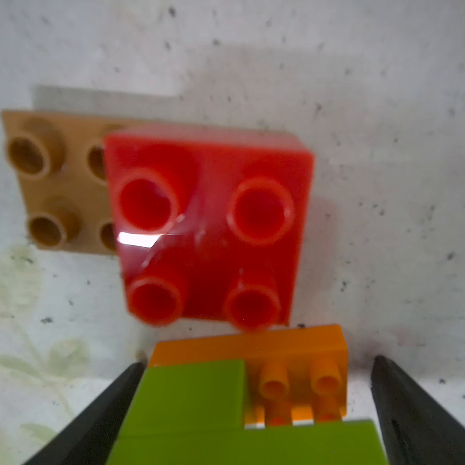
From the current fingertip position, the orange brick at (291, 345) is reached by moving 1.0 cm right, 2.1 cm up and 0.5 cm back.
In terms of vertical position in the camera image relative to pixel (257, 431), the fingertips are further up.
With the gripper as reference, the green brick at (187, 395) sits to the left.
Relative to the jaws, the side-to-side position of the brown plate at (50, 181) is 4.8 cm left.
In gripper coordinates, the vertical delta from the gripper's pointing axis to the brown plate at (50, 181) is 7.0 cm up.
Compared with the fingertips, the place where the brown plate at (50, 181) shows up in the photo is higher.
